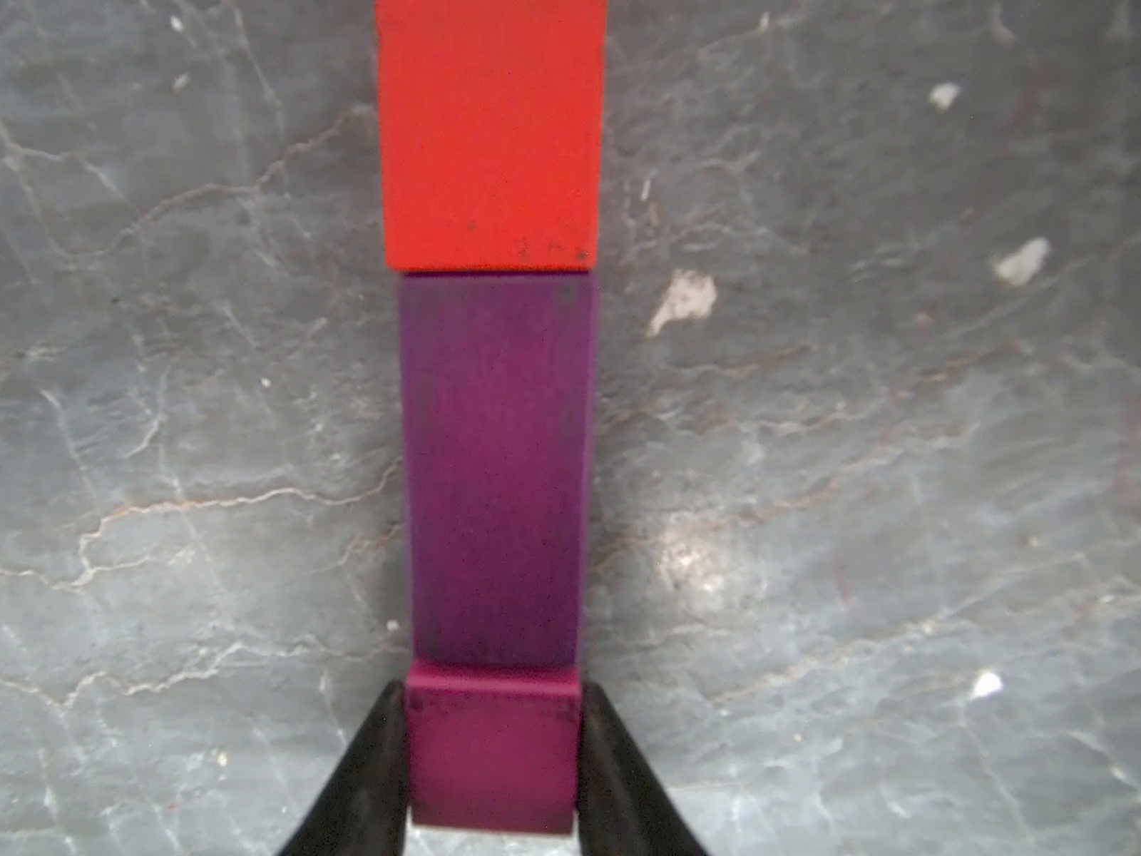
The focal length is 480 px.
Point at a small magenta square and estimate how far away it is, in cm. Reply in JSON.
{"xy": [493, 731], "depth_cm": 7.9}
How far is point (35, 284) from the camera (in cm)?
8.7
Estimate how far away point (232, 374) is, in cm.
8.8
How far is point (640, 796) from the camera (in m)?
0.07
